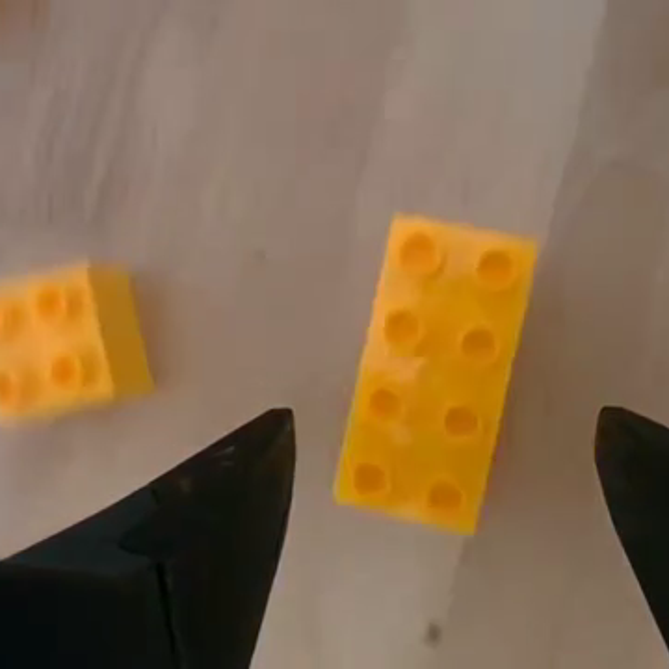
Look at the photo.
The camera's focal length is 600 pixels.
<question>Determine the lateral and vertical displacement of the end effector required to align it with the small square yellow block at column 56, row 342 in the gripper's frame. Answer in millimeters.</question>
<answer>Left by 95 millimetres and up by 2 millimetres</answer>
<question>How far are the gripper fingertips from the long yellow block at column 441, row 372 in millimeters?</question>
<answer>~32 millimetres</answer>
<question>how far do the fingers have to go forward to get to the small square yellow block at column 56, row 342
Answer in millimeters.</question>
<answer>~46 millimetres</answer>
